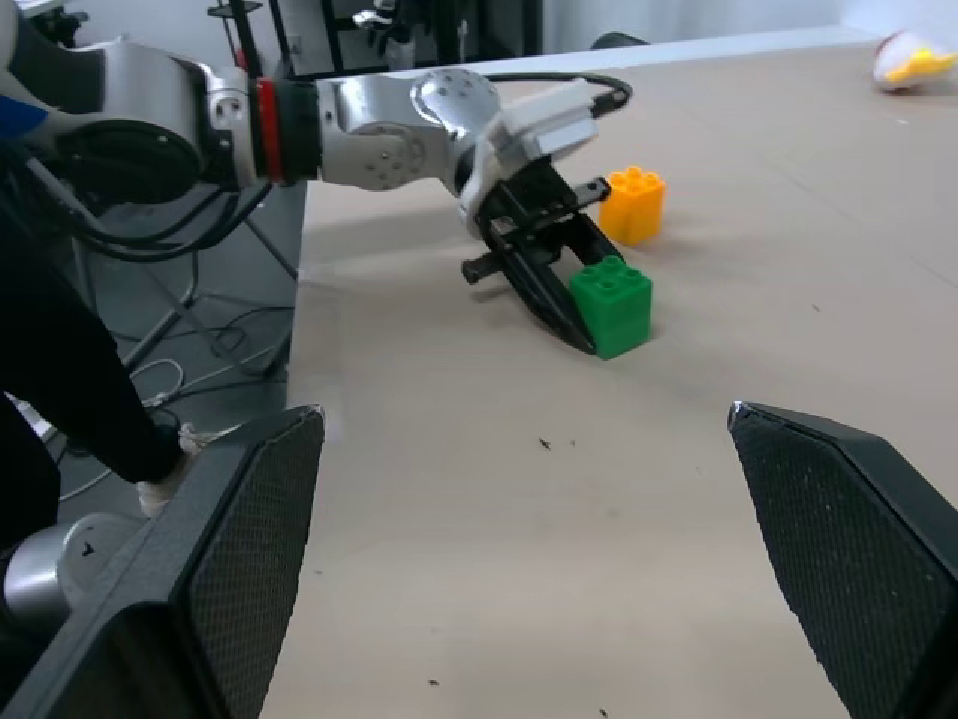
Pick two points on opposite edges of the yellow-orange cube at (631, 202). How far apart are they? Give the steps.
True span ≈ 5.3 cm
Edge pixels: (626, 246), (637, 166)
Span in pixels = √((637 − 626)² + (246 − 166)²) = 81 px
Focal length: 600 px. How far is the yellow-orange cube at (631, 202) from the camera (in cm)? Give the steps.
Distance = focal length × true span ÷ span in pixels = 600 × 5.3 ÷ 81 = 39.3 cm
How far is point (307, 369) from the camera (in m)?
0.316
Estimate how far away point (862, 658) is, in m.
0.069
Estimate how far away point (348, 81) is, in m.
0.346
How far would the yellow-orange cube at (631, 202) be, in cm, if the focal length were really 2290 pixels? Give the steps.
Distance = focal length × true span ÷ span in pixels = 2290 × 5.3 ÷ 81 = 149.8 cm
